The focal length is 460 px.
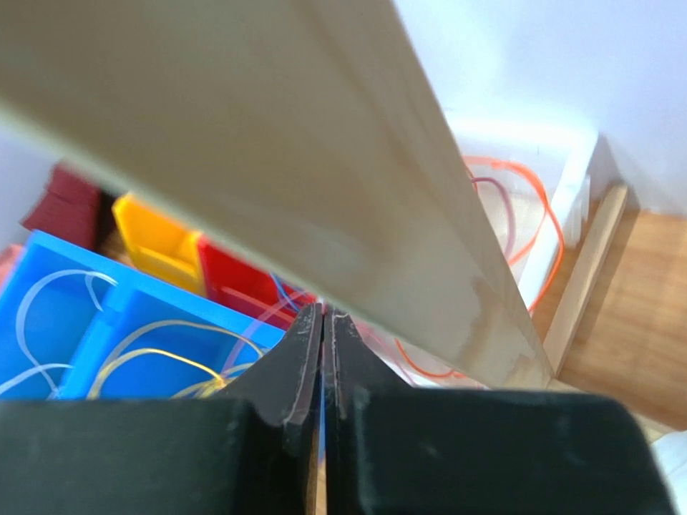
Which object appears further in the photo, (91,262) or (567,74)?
(91,262)

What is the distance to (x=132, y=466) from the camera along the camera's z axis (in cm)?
3.0

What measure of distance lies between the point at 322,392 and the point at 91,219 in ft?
1.61

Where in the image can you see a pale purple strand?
[265, 315]

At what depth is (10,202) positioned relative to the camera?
0.55 meters

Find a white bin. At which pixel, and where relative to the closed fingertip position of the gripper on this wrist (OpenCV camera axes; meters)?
(569, 204), offset (0.127, -0.045, 0.101)

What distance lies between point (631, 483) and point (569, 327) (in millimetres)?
280

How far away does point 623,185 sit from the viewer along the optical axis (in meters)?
0.29

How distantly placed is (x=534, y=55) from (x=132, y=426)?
0.826 ft

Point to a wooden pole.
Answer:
[323, 161]

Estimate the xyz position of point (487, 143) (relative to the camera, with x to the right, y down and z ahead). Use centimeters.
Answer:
(9.0, -7.2, 29.3)

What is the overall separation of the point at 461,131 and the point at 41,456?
30.0 cm

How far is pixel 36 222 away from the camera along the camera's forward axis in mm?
496

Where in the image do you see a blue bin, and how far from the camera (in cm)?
[31,355], 41.1 cm

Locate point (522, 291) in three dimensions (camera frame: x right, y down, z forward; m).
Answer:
(0.093, 0.018, 0.243)

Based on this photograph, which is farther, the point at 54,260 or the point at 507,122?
the point at 54,260

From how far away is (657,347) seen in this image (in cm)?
27.3

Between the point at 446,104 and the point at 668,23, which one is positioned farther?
the point at 446,104

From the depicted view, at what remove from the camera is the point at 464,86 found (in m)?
0.28

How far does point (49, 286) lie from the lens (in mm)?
409

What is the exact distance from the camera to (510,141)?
0.927ft
